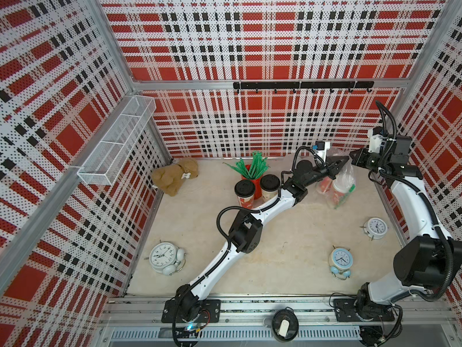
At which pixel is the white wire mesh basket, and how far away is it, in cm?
(106, 161), 70.8 cm
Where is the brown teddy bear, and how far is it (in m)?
(169, 178), 0.993 m
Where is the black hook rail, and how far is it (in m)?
(270, 85), 0.896 m
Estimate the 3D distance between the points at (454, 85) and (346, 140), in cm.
51.0
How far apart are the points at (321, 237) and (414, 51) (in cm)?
83.6
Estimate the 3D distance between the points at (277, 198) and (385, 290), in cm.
39.9
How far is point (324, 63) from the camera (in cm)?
86.3
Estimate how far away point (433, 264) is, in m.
0.46
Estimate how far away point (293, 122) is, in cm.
110.4
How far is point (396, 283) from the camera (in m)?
0.53
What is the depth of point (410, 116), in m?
0.94
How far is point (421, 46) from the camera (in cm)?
81.6
